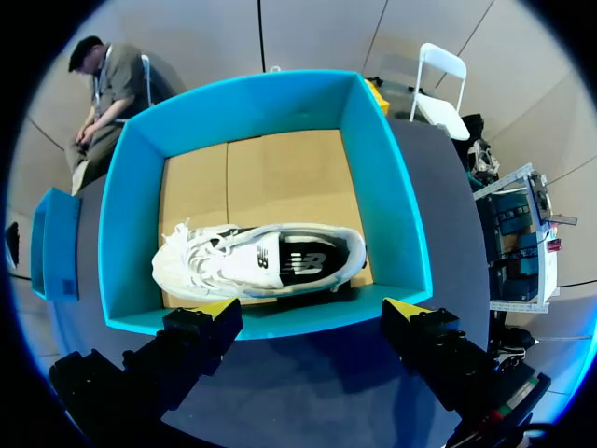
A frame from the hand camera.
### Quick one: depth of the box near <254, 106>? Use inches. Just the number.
9.8

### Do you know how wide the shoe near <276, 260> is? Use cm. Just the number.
6.8

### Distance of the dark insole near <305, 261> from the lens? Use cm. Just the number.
24.4

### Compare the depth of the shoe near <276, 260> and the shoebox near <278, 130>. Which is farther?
shoebox

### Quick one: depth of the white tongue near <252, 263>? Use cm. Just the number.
18.0

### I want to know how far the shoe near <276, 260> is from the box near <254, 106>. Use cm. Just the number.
23.4

